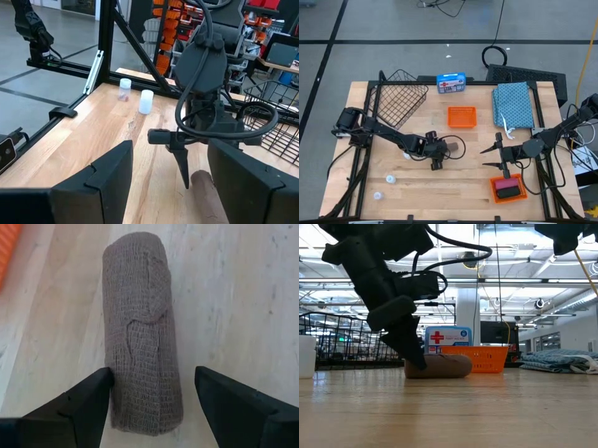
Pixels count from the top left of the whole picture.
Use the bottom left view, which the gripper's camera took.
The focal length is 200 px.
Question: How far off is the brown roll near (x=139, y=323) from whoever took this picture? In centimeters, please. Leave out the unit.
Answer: 10.6

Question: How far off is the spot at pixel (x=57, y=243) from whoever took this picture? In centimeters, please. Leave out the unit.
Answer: 15.7

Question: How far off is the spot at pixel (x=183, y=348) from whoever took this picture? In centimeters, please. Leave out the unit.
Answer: 13.4

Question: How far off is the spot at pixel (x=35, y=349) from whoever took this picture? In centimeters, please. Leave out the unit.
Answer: 14.1

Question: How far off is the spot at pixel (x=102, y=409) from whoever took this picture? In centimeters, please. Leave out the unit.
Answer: 8.7

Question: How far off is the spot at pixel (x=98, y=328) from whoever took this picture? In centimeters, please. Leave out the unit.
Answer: 14.1

